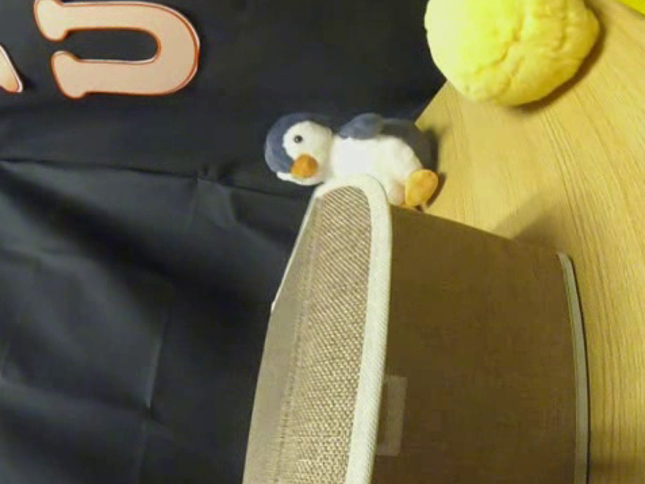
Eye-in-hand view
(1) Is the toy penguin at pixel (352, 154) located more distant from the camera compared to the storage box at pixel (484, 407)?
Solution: Yes.
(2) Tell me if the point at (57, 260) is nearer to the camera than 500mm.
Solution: No.
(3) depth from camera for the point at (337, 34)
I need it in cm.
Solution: Roughly 62.7cm.
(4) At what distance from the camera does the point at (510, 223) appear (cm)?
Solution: Roughly 36.9cm.
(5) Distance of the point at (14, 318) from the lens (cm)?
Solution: Roughly 83.8cm.
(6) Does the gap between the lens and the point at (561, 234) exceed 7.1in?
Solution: Yes.
